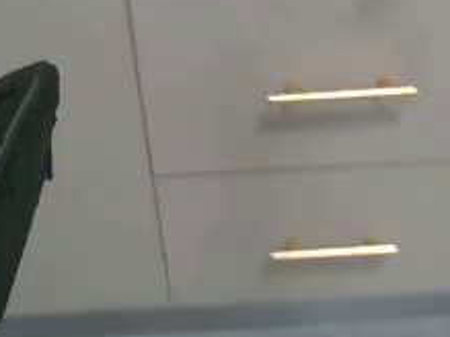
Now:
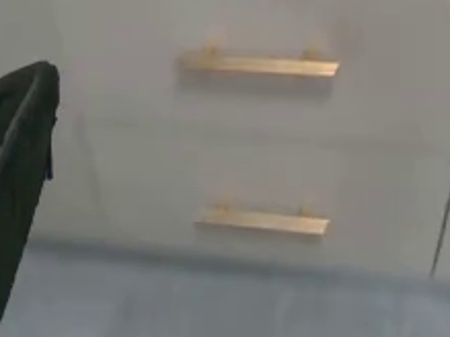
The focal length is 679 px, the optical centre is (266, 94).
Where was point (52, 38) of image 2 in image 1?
[141, 100]
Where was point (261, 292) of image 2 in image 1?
[325, 336]
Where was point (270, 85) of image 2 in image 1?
[345, 116]
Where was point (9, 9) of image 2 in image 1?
[101, 76]
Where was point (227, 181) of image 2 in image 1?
[297, 222]
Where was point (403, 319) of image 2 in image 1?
out of view
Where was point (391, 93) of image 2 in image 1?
out of view
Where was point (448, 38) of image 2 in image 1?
out of view
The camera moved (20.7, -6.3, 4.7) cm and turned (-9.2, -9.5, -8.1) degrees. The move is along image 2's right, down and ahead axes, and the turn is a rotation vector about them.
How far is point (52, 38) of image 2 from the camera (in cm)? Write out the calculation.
Same point in image 1: (141, 100)
Lens distortion: small
With the camera's turn undone = (141, 100) rotated by (9.2, 9.5, 8.1) degrees = (262, -19)
Parallax in x = 262 − 52 = 210 px
Pixels from centre = 262 − 266 = -4 px
Depth = (focal length × move right − pixels from centre × move ahead) ÷ parallax = (679 × 20.7 − (-4) × 4.7) ÷ 210 = (14055.3 − (-18.8)) ÷ 210 = 14074.1 ÷ 210 = 67.0 cm
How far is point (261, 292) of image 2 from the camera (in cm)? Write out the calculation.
Same point in image 1: (325, 336)
Lens distortion: small
With the camera's turn undone = (325, 336) rotated by (9.2, 9.5, 8.1) degrees = (409, 237)
Parallax in x = 409 − 261 = 148 px
Pixels from centre = 409 − 266 = 143 px
Depth = (focal length × move right − pixels from centre × move ahead) ÷ parallax = (679 × 20.7 − 143 × 4.7) ÷ 148 = (14055.3 − 672.1) ÷ 148 = 13383.2 ÷ 148 = 90.4 cm
